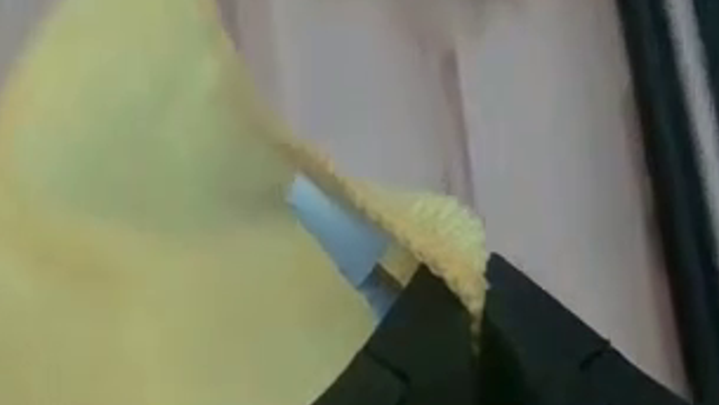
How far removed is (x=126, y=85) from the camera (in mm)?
324

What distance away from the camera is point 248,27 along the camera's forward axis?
14.05 inches

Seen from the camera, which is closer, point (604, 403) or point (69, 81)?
point (604, 403)

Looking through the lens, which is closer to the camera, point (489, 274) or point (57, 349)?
point (489, 274)

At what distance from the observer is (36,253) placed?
0.312 m

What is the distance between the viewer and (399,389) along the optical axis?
6.8cm

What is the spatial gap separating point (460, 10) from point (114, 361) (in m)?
0.230

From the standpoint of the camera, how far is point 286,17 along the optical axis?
1.187 feet

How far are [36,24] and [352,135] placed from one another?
149 mm

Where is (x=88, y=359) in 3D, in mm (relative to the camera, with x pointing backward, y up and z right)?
(-311, -62, -108)

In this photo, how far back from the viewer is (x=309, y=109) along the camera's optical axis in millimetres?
357

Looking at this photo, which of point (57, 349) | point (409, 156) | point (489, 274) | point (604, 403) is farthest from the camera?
point (409, 156)

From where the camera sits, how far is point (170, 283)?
1.048 feet

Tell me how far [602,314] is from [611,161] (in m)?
0.077

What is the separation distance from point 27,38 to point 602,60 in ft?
0.920

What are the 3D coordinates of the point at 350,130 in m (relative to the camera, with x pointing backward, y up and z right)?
(-0.360, 0.034, -0.004)

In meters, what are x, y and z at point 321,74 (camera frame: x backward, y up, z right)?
(-0.361, 0.061, -0.018)

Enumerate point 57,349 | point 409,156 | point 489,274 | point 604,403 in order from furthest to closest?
point 409,156 > point 57,349 > point 489,274 > point 604,403

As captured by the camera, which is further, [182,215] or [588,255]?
[588,255]

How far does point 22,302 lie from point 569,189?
0.829 feet

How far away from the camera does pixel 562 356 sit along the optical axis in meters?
0.074

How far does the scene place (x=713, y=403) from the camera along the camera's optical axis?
367 mm

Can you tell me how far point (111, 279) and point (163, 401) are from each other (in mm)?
53
